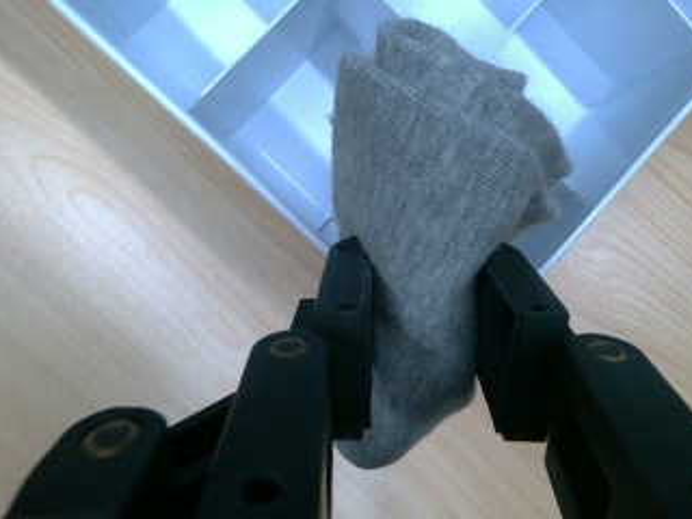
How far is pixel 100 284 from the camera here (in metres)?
0.22

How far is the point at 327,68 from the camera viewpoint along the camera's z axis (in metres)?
0.22

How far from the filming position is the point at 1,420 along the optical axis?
0.23 meters

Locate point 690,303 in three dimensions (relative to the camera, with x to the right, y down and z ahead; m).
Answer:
(0.184, 0.024, 0.236)

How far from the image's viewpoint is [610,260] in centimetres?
23.2

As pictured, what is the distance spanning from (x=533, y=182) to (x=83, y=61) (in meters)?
0.22

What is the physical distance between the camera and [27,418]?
22.5 centimetres

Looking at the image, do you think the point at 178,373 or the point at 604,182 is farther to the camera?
the point at 178,373

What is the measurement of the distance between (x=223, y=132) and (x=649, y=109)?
0.573 ft

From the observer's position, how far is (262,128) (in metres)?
0.22

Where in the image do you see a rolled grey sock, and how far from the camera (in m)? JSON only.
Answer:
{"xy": [444, 163], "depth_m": 0.079}

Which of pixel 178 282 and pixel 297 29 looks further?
pixel 178 282

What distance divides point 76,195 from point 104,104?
0.04m

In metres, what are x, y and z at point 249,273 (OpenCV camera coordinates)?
(-0.045, 0.007, 0.225)

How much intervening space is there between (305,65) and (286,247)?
8.6 centimetres

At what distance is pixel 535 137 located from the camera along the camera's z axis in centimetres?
8.0

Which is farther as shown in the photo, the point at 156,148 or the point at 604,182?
the point at 156,148

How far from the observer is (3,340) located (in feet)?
0.73
